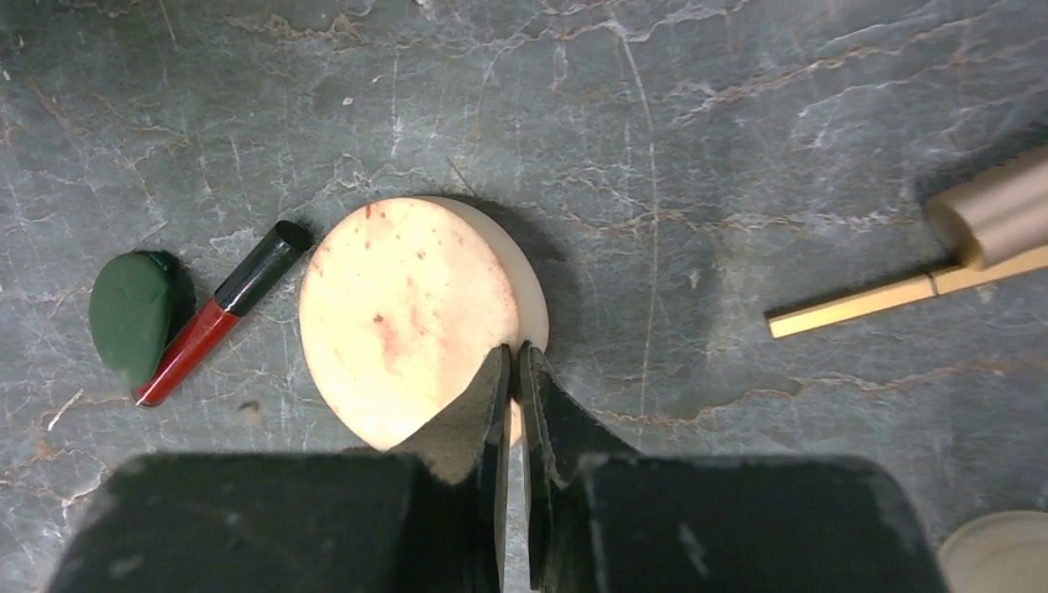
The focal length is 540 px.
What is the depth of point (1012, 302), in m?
0.136
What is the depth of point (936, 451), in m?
0.149
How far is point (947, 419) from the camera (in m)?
0.146
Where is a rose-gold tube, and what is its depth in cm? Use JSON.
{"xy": [988, 215], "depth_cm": 11.8}
